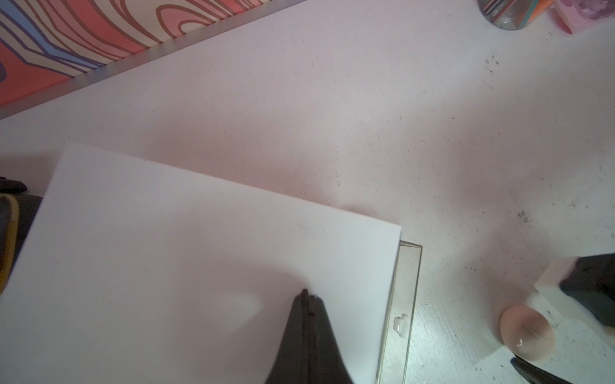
### Tell me how far into the scene the white cabinet seen at (x=167, y=249) sits, measured from the camera. [centimetres] Format: JSON
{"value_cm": 10}

### For the log: distance between the surface at (x=509, y=364) and the white cabinet seen at (x=167, y=249) (centimetres)? Format: JSON
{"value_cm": 34}

### the depth at the surface at (x=106, y=108) (centimetres)? Format: JSON
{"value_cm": 24}

### How far apart, point to point, are the surface at (x=133, y=39) and the surface at (x=53, y=272) (centimetres)? Format: JSON
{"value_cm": 28}

